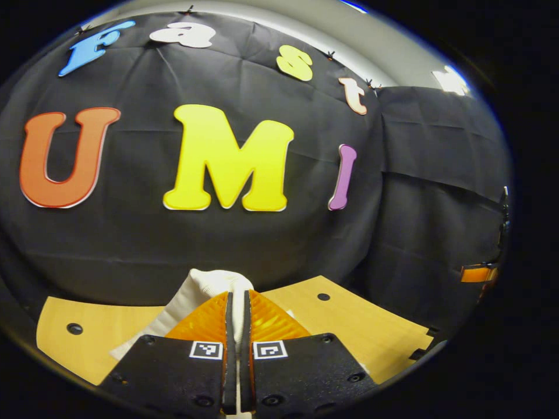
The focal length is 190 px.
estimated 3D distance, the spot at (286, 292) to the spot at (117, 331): 56.1 cm
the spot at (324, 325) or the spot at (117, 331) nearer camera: the spot at (117, 331)
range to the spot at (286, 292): 61.5 cm
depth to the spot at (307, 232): 63.8 cm
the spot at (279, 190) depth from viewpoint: 52.5 cm
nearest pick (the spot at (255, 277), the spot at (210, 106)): the spot at (210, 106)
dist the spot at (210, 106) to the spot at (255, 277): 58.8 cm
